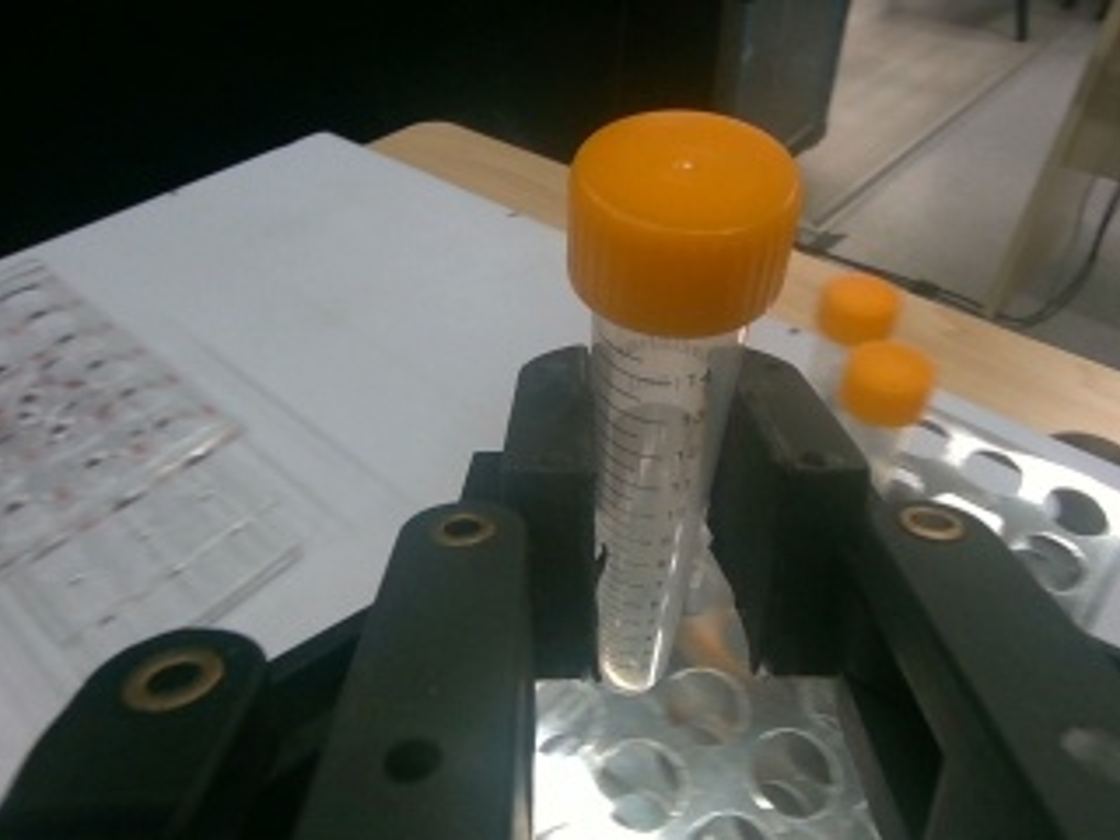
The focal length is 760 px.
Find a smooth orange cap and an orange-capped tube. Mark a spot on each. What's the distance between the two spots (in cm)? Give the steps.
Smooth orange cap: pixel (852, 316), depth ≈ 19.6 cm
Orange-capped tube: pixel (684, 183), depth ≈ 6.1 cm
Offset across the image ≈ 5.9 cm
Depth offset = 19.6 - 6.1 = 13.5 cm
Straight-line distance = √(offset across the image² + depth offset²) = √(5.9² + 13.5²) = 14.7 cm
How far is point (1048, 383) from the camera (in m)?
0.402
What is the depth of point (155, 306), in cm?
41.5
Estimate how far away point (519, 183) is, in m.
0.562
